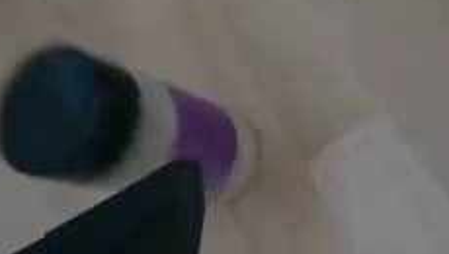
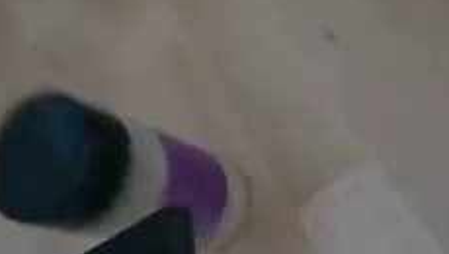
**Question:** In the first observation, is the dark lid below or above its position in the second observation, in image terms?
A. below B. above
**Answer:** B

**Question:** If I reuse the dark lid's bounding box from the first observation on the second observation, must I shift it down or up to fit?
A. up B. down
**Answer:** B

